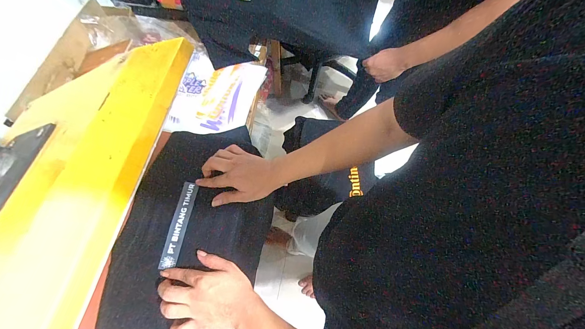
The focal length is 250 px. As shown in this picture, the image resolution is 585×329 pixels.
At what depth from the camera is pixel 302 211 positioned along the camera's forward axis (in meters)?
1.010

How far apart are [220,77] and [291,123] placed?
3.027 feet

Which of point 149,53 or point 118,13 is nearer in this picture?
point 149,53

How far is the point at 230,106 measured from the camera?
75.8 centimetres

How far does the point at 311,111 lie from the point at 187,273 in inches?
55.61

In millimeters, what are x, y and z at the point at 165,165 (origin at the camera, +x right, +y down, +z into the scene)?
(-279, 2, 545)

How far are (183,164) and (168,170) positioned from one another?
0.032 meters

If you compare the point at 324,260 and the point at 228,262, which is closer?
the point at 228,262

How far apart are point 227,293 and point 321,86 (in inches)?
60.88

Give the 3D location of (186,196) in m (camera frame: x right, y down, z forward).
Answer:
(-0.209, 0.064, 0.490)

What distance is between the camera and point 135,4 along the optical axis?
84.5 centimetres

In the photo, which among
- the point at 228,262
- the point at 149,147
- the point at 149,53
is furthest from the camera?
the point at 228,262

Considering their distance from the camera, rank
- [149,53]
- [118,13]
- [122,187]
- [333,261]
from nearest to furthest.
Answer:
[122,187] → [149,53] → [333,261] → [118,13]

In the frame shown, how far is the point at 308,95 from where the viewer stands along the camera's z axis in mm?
1706

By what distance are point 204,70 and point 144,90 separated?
573 mm

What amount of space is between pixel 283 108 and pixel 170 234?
1.288 m

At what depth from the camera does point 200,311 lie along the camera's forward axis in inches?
15.15

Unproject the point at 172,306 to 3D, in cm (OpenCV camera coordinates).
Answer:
(-18.4, 21.8, 38.0)

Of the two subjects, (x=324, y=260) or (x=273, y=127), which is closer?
(x=324, y=260)

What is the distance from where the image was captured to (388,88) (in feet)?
3.640

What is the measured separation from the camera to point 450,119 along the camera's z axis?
357 millimetres

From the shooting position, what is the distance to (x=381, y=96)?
113.7cm

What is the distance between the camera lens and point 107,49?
2.550ft
